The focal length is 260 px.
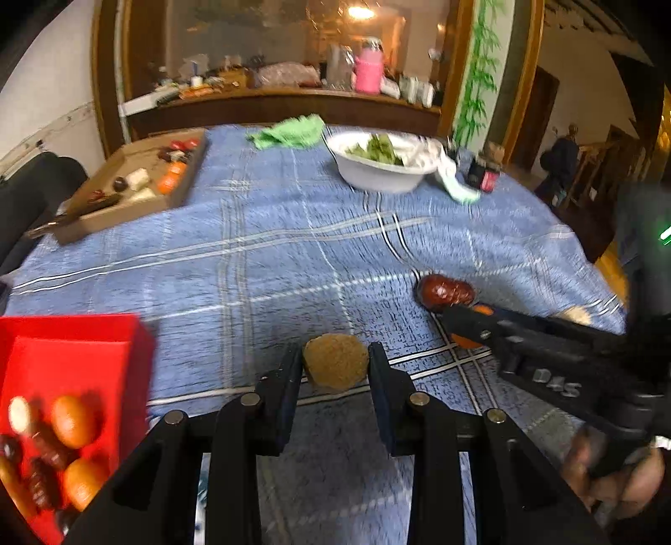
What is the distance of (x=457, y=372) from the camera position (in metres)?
0.16

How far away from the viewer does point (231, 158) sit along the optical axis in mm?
377

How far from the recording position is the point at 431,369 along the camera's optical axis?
162 mm

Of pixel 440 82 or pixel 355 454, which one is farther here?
pixel 440 82

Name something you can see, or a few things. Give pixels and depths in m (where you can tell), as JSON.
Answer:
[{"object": "blue checked tablecloth", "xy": [273, 260], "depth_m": 0.215}, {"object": "rough brown round fruit", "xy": [335, 367], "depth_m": 0.105}, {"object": "red box", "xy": [79, 335]}]

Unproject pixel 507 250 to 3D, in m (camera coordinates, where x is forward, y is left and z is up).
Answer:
(0.233, -0.187, 0.035)

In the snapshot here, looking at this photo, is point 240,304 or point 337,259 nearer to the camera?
point 240,304

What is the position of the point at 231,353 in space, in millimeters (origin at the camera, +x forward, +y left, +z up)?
(156, 68, -47)

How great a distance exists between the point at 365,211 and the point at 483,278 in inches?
5.65

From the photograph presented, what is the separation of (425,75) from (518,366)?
100.0 centimetres

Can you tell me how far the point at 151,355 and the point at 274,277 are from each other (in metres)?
0.11

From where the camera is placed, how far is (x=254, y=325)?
172mm

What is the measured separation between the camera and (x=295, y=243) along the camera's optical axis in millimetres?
233

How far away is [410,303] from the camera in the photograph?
0.20 meters

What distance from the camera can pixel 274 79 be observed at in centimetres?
68.5

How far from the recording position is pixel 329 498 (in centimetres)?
10.1

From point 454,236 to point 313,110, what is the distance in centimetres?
63.3

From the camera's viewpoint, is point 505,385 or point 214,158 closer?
point 505,385
